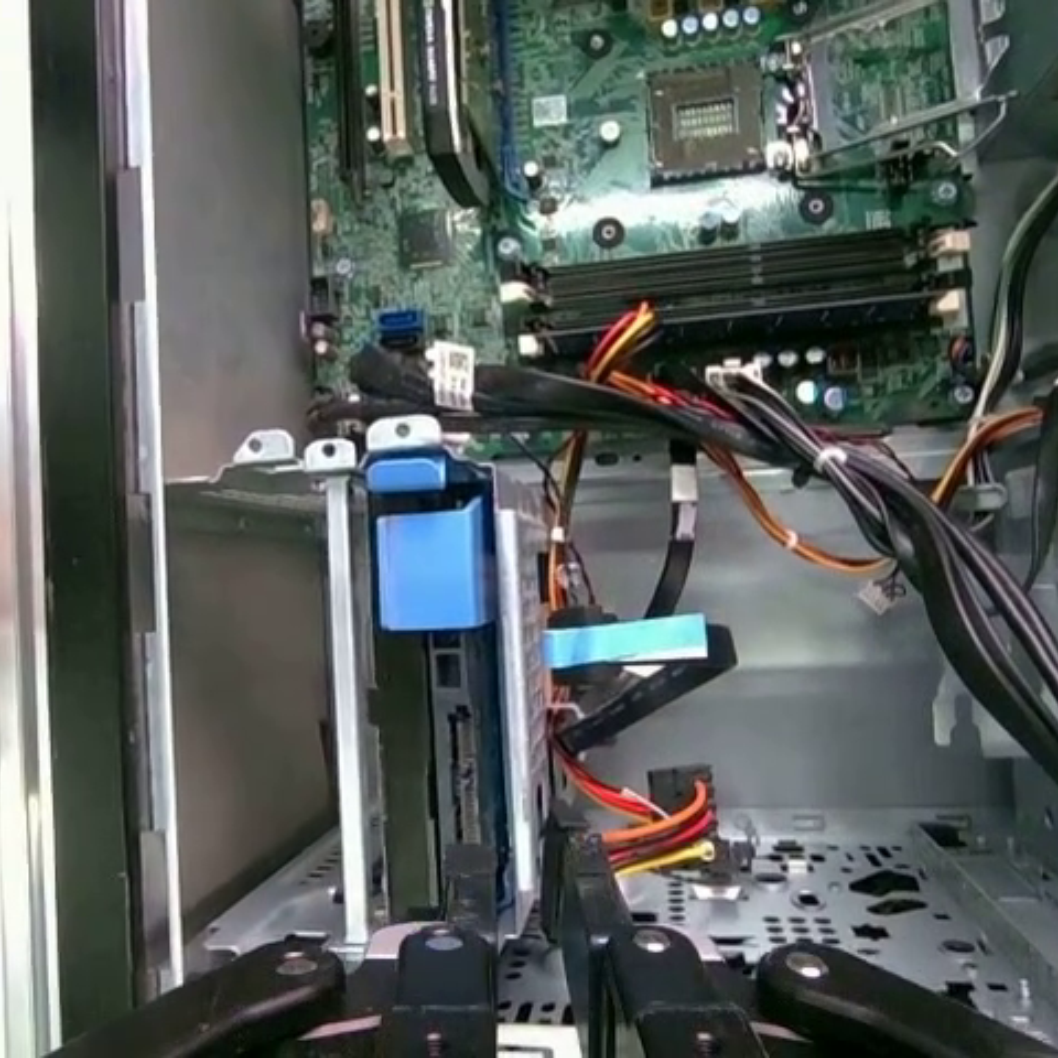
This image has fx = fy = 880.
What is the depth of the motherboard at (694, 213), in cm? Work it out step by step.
True size ≈ 24.7 cm
Edge pixels: (311, 213), (973, 213)
Size in the image = 973 − 311 = 662 px
Depth = focal length × true size ÷ size in the image = 880 × 24.7 ÷ 662 = 32.8 cm
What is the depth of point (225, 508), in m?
0.278
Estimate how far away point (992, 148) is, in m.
0.302
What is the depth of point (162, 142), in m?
0.251
